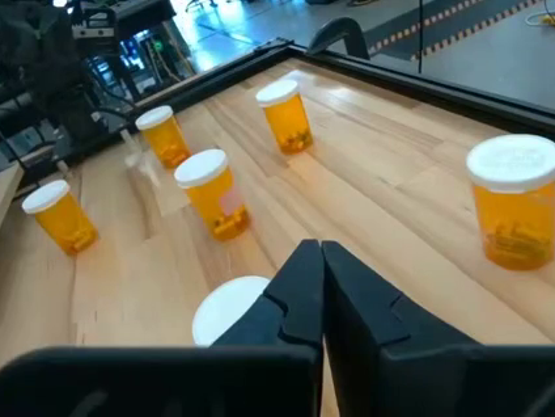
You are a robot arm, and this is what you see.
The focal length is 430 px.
Lateral offset, tool tip to the round white cap located at x=232, y=298? (in centimeters) Round it. Write numbers in words.
Answer: Left four centimetres
how far up or down should you move the gripper, in its own frame, to line up on the round white cap located at x=232, y=298? (in centimeters) Round it. Write numbers in words.
Answer: Down seven centimetres
What's the forward offset of the round white cap located at x=232, y=298 from the fingertips along the tool axis? (in centimeters) Round it. Write numbers in words.
Answer: Eight centimetres
